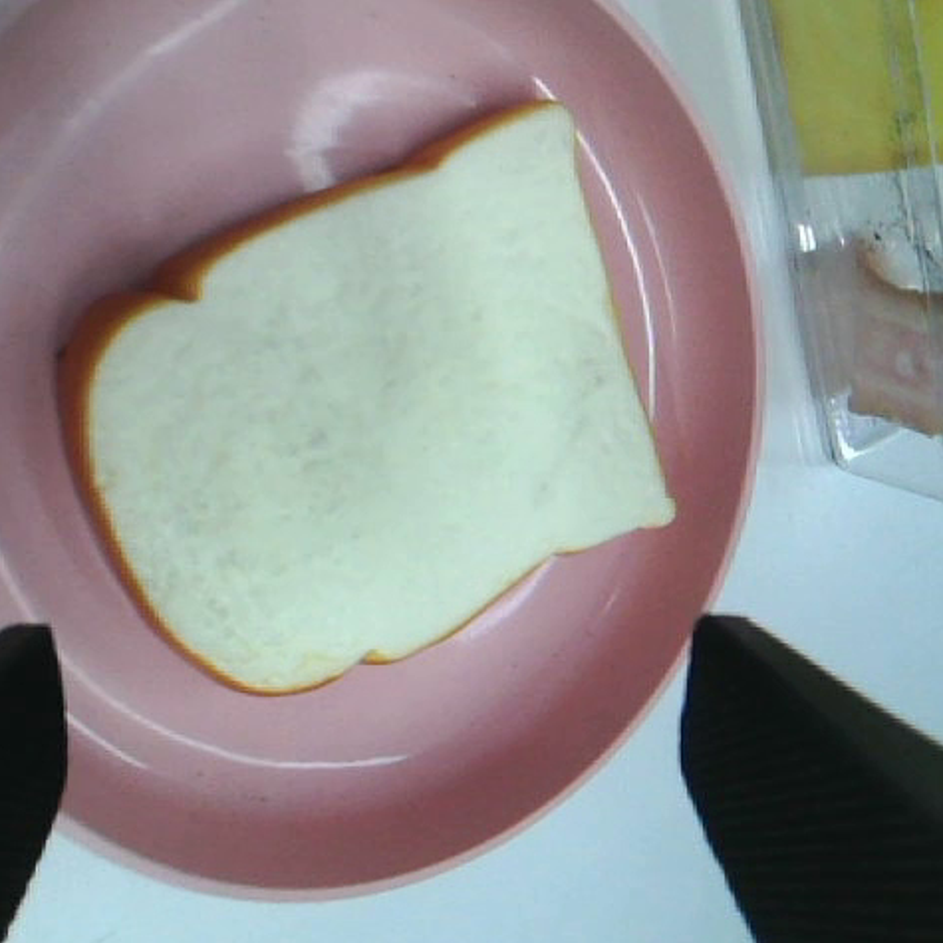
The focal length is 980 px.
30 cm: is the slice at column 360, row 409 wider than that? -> No
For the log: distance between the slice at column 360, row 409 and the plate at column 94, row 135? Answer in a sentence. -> That's roughly 7.6 cm.
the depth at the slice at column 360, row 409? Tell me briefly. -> About 20.7 cm from the camera.
